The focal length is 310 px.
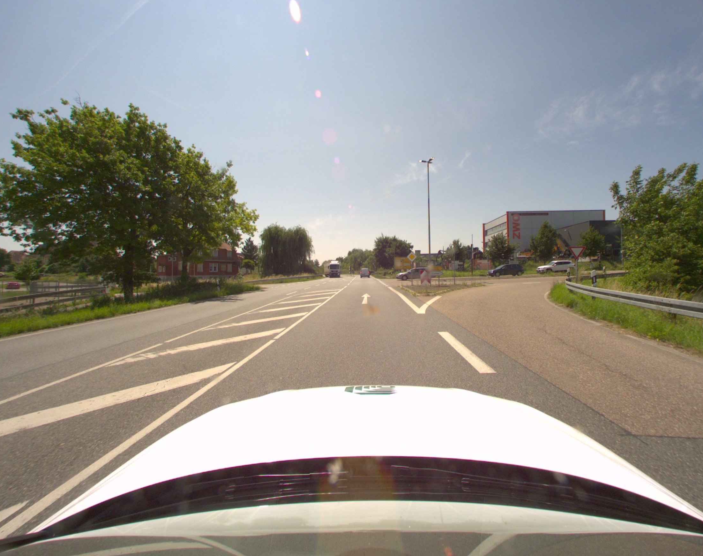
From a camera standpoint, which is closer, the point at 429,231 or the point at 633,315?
the point at 633,315

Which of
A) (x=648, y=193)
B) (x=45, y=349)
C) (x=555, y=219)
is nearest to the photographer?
(x=45, y=349)

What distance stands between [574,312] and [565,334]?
12.2 ft

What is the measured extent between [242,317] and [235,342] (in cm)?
416

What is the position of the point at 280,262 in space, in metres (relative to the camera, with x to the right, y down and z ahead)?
(-17.80, -3.81, 78.28)

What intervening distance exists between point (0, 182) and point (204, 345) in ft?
73.2

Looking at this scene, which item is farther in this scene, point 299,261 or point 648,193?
point 299,261

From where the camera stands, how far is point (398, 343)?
6484 mm

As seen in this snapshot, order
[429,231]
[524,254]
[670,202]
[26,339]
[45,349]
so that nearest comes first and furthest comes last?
[45,349] → [26,339] → [670,202] → [429,231] → [524,254]

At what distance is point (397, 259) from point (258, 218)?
35794 millimetres

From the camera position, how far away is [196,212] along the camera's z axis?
20.1 m

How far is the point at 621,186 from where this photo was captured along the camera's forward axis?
65.2 feet

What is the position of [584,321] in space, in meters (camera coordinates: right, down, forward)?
(6.45, 1.18, 8.31)

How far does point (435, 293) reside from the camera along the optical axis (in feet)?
53.2

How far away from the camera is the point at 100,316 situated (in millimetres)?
11532

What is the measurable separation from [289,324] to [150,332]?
3.71 metres

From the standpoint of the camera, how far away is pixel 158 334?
8481 millimetres

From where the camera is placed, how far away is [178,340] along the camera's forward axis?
759 cm

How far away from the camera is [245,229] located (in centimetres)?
2950

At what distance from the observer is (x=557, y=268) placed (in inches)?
1429

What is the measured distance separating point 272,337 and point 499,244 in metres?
51.2

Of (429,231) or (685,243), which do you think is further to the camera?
(429,231)

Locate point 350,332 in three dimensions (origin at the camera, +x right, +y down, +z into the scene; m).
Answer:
(-0.01, 1.34, 7.79)
